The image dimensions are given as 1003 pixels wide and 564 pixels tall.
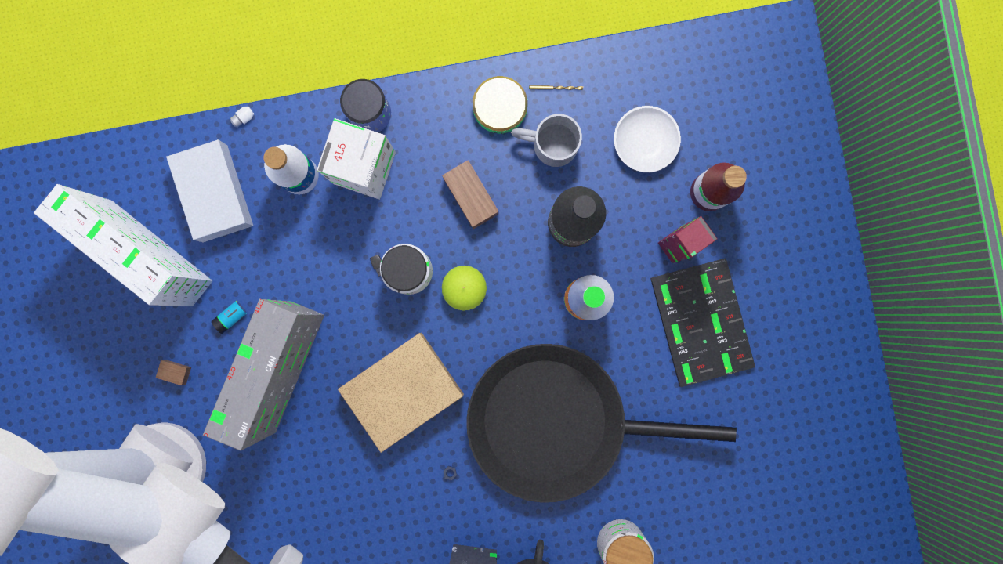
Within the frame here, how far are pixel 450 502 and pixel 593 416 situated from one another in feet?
0.847

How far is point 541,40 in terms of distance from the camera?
2776 mm

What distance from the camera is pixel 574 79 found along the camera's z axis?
2.093 m

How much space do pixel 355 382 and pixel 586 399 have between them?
357 millimetres

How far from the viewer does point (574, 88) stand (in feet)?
6.857

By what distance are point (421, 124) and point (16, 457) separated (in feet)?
2.809

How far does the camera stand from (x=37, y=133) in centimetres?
276.9

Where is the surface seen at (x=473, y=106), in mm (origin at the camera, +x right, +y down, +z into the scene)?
(-43, -269, 2059)

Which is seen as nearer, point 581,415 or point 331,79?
point 581,415

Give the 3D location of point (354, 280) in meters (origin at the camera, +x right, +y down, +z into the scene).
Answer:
(-0.228, -0.002, 2.084)

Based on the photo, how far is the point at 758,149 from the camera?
2.091 metres

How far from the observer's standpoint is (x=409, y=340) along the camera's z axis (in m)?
2.020

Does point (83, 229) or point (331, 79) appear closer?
point (83, 229)

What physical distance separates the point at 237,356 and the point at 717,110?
83.4 centimetres

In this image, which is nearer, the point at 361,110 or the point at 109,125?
the point at 361,110

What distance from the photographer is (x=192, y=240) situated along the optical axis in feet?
6.842

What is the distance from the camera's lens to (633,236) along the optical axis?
2.087m

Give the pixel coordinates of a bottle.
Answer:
(576, 216)
